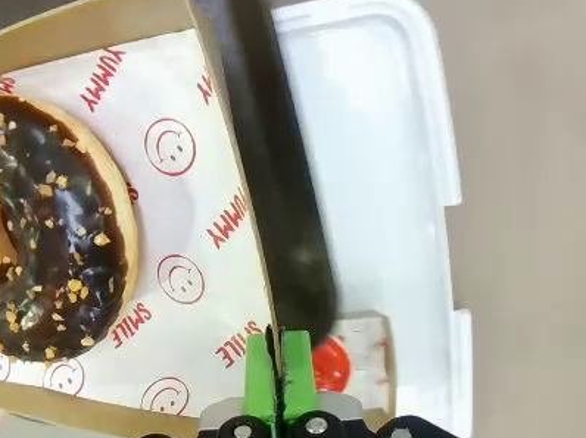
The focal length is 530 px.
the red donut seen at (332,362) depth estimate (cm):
46.2
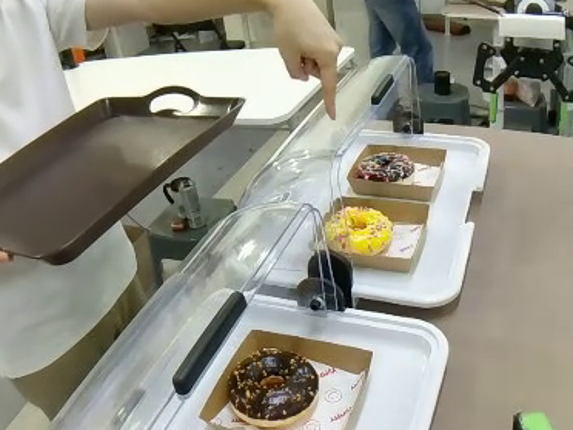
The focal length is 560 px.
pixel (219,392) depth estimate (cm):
54.3
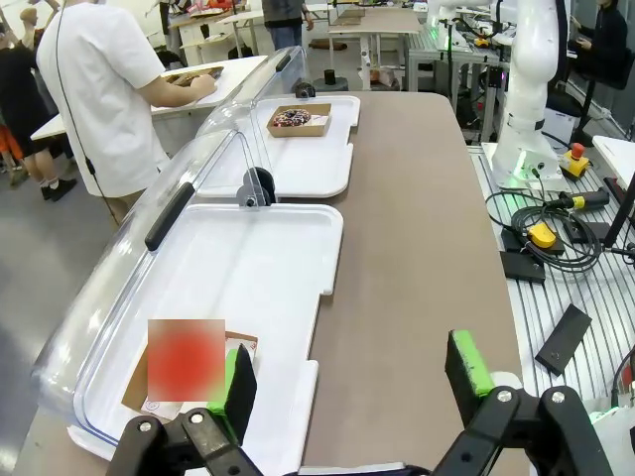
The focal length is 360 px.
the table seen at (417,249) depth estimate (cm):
53.8
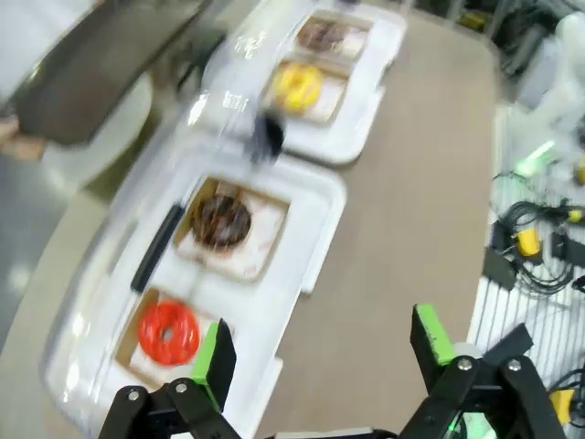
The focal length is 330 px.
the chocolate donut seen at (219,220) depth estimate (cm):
47.6
